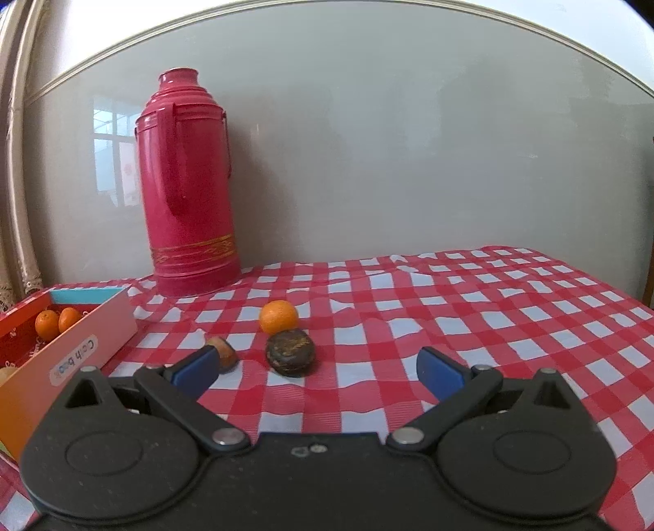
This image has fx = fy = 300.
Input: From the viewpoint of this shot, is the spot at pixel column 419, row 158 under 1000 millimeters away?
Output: Yes.
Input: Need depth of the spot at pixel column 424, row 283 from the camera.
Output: Roughly 391 millimeters from the viewpoint.
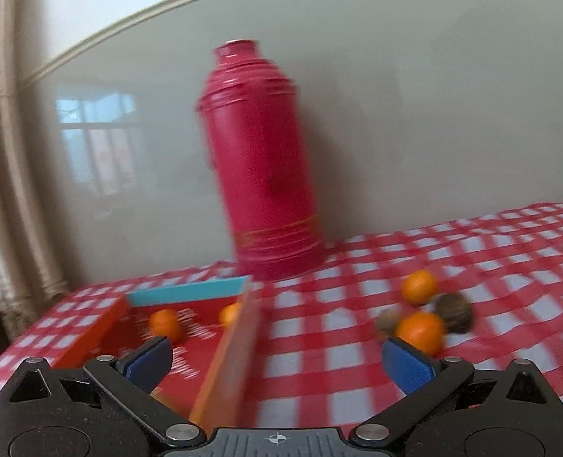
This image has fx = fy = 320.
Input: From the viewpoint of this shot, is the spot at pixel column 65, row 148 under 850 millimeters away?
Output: Yes.
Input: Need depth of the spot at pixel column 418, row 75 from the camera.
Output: Roughly 519 millimeters from the viewpoint.
